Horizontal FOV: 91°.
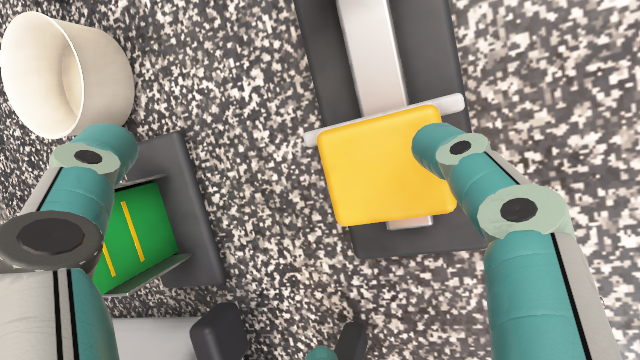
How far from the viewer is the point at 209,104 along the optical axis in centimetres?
30.6

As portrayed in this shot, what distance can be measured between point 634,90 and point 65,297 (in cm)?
29.4

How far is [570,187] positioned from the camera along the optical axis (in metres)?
0.221

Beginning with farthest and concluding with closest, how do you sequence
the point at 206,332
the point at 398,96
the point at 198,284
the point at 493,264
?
1. the point at 198,284
2. the point at 206,332
3. the point at 398,96
4. the point at 493,264

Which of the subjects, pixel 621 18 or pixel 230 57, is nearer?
pixel 621 18

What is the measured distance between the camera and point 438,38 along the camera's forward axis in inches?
8.53

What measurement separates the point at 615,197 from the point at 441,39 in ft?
0.527

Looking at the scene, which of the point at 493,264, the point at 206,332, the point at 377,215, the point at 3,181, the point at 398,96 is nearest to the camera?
the point at 493,264

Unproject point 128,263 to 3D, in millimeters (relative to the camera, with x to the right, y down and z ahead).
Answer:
(-176, 77, 288)

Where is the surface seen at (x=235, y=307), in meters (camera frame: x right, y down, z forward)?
(-0.083, 0.125, 0.306)

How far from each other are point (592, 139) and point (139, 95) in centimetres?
40.0

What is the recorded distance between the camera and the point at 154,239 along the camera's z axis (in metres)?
0.317

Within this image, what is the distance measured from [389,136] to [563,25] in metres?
0.148

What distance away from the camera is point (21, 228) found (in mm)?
62

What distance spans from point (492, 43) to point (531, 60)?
0.028 m

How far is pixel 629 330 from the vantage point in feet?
0.748

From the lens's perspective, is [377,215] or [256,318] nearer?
[377,215]

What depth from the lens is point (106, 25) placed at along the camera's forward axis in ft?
1.076

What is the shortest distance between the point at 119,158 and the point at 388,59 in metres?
0.178

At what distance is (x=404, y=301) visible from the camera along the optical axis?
0.282 m

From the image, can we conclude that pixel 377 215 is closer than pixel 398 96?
Yes

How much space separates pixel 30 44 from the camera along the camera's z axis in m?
0.317

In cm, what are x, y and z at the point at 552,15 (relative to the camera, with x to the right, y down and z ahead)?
(15.2, -10.8, 20.5)
